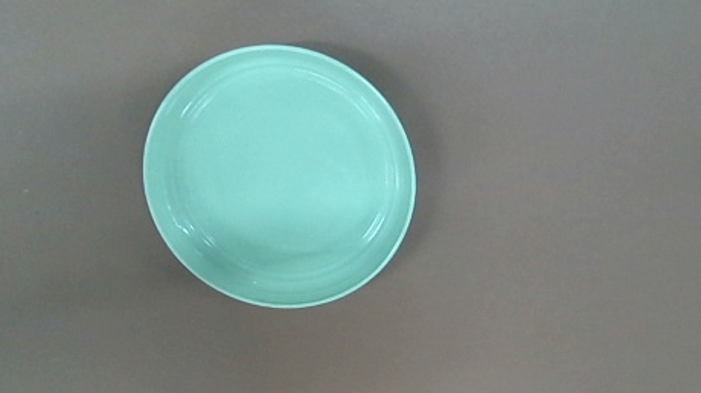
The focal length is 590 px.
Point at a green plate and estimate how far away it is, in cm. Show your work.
Pixel: (281, 169)
Endpoints: (144, 176), (413, 176)
Size in pixels = 413 − 144 = 269 px
Actual size ≈ 19.5 cm
Depth = focal length × actual size / size in pixels = 590 × 19.5 / 269 = 42.8 cm
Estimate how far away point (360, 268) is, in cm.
46.4
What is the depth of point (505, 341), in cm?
51.0
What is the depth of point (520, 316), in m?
0.500
